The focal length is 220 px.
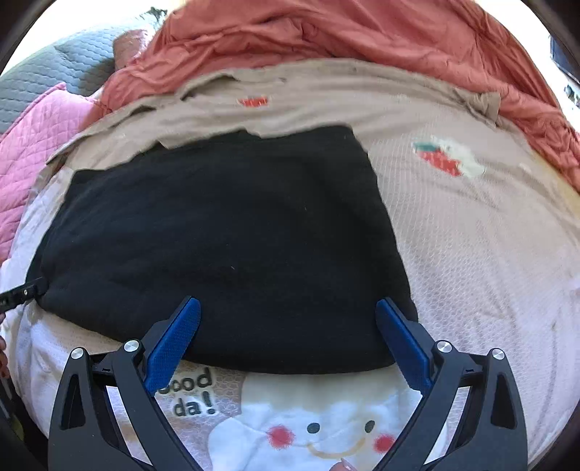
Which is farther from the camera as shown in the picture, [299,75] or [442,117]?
[299,75]

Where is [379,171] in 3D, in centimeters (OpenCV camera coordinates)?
(9.1, -6.7, 20.2)

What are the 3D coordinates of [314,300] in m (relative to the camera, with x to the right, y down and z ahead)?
(0.014, 0.033, 0.116)

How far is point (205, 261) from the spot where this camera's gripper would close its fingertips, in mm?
57

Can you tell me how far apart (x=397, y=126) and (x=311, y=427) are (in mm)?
333

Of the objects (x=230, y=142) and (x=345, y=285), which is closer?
(x=345, y=285)

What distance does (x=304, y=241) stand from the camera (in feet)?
0.45

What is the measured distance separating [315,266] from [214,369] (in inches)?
3.46

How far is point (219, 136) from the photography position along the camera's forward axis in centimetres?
24.3

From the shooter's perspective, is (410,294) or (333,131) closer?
(410,294)

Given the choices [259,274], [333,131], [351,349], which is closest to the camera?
[351,349]

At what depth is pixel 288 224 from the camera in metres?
0.14

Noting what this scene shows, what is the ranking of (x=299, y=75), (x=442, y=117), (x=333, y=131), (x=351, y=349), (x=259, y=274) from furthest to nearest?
1. (x=299, y=75)
2. (x=442, y=117)
3. (x=333, y=131)
4. (x=259, y=274)
5. (x=351, y=349)

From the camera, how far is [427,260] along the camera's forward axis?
139 mm

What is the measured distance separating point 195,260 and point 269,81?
42.5 cm

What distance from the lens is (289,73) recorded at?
37.7cm

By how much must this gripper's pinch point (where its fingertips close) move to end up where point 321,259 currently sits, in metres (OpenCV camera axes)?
(0.019, -0.024, 0.000)

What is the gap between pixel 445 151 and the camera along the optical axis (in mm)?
211

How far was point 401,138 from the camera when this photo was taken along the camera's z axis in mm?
231

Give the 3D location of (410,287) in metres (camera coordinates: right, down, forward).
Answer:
(0.082, 0.032, 0.130)

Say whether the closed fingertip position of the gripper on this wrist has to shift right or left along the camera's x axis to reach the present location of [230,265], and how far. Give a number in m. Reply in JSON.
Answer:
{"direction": "left", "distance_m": 0.035}

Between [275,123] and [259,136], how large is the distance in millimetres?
48

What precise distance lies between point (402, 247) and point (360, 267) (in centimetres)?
5.0

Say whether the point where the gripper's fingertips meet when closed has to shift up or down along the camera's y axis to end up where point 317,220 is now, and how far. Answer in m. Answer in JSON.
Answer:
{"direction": "up", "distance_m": 0.048}

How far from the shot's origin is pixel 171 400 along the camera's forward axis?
9.7cm

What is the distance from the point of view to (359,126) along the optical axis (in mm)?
252

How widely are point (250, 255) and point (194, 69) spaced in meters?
0.53
